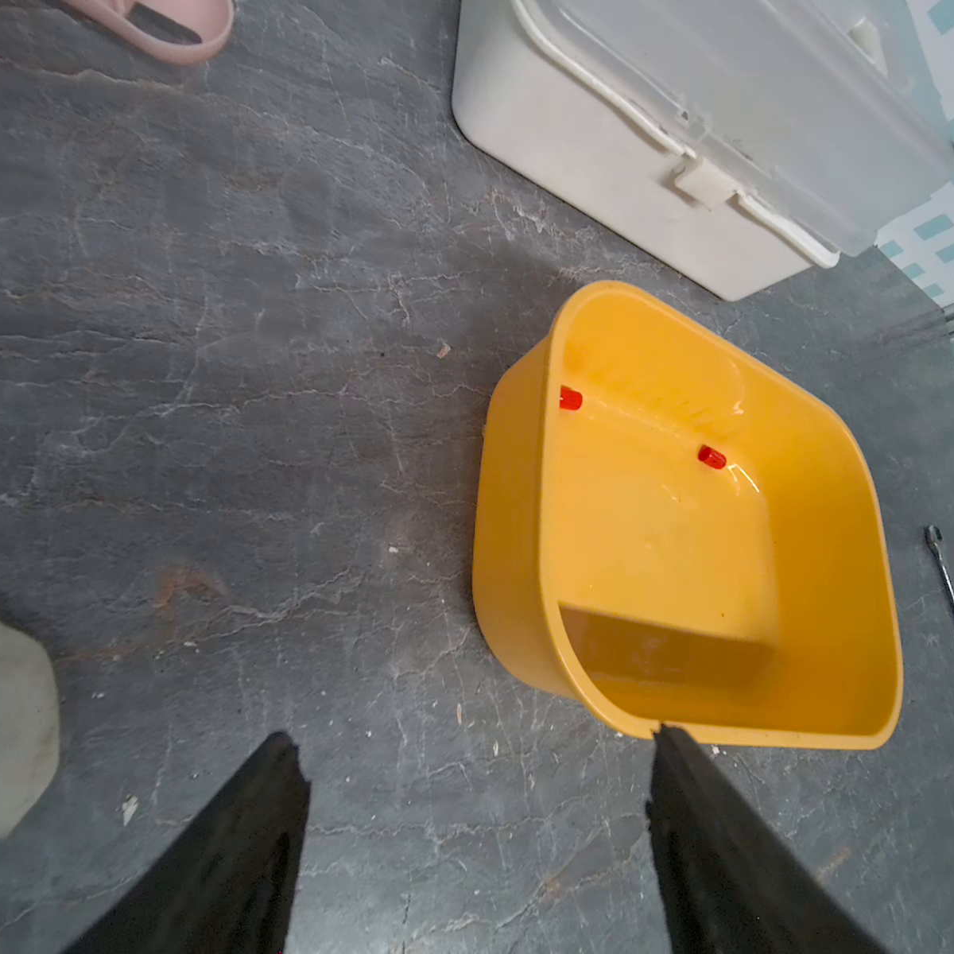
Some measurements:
> What's the forward offset of the yellow box located at column 680, row 587 from the fingertips along the tool axis?
A) 0.318 metres
B) 0.169 metres
B) 0.169 metres
> How far is the yellow box located at column 680, row 587 displaced sideways from the gripper fingers?
A) 0.116 metres to the left
B) 0.116 metres to the right
B) 0.116 metres to the right
